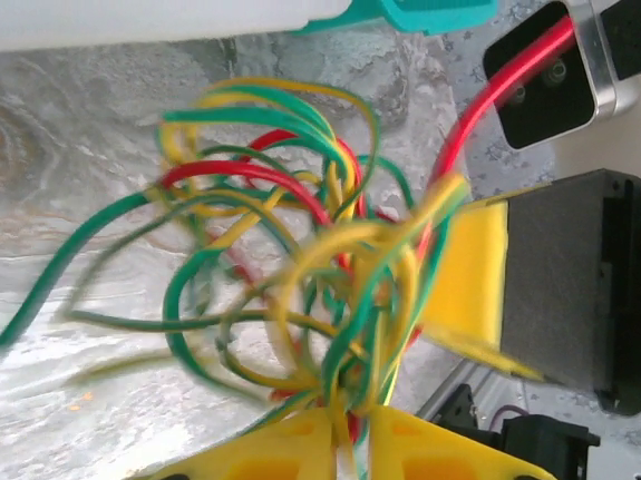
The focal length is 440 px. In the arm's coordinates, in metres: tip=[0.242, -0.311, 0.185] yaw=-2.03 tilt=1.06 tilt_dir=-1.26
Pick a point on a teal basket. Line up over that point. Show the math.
Teal basket: pixel (431, 17)
Where the gripper would land: (52, 391)
Gap right in the picture ≈ 0.167 m
Gap up in the picture ≈ 0.252 m
Picture right, in the arm's axes = (cos(yaw), sin(yaw)) = (cos(-2.03), sin(-2.03)) = (-0.443, -0.896)
Picture up, in the arm's axes = (-sin(yaw), cos(yaw)) = (0.896, -0.443)
Move = gap right × picture right + gap up × picture up = 0.167 × (-0.443, -0.896) + 0.252 × (0.896, -0.443) = (0.152, -0.261) m
Target = tip + move = (0.242, -0.311) + (0.152, -0.261) = (0.394, -0.572) m
Length of the move = √(0.152² + (-0.261)²) = 0.302 m
Lined up before the move (within 0.02 m)? 0.302 ≥ 0.02, so no
